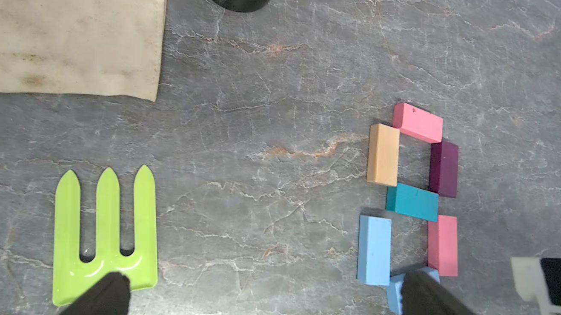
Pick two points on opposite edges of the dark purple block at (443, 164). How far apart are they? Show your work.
Actual size ≈ 6.1 cm
Edge pixels: (442, 195), (445, 140)
Apparent size = √((445 − 442)² + (195 − 140)²) = 55 px
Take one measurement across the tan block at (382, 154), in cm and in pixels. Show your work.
Actual size ≈ 6.0 cm
Edge pixels: (381, 184), (384, 125)
Apparent size = √((384 − 381)² + (184 − 125)²) = 59 px
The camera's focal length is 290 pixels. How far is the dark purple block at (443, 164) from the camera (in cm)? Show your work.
Depth = focal length × actual size ÷ apparent size = 290 × 6.1 ÷ 55 = 32.2 cm
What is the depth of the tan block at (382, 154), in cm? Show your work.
Depth = focal length × actual size ÷ apparent size = 290 × 6.0 ÷ 59 = 29.5 cm
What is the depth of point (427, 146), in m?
0.349
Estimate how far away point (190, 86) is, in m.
0.260
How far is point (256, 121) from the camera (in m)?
0.277
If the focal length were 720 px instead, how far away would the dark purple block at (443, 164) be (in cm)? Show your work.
Depth = focal length × actual size ÷ apparent size = 720 × 6.1 ÷ 55 = 79.9 cm
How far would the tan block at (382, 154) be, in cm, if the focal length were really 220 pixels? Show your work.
Depth = focal length × actual size ÷ apparent size = 220 × 6.0 ÷ 59 = 22.4 cm
